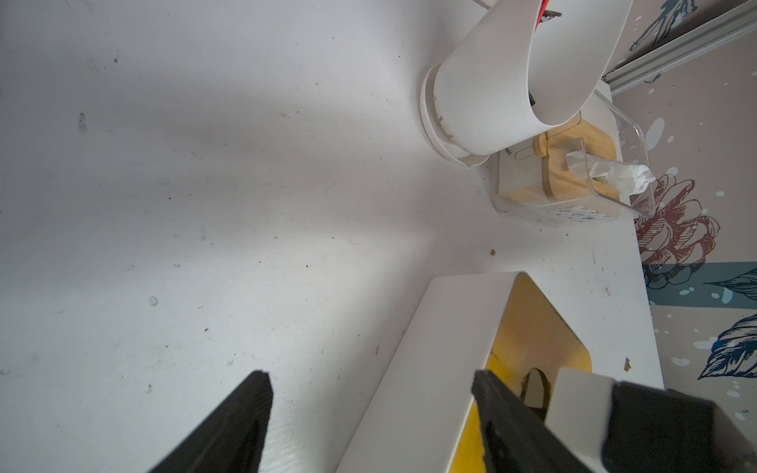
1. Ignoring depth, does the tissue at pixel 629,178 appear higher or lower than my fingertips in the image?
In the image, the tissue at pixel 629,178 appears higher than the fingertips.
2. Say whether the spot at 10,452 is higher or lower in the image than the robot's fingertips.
The spot at 10,452 is lower in the image.
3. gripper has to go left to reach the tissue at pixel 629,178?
no
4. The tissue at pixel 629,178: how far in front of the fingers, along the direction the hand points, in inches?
7.2 in from the fingertips.
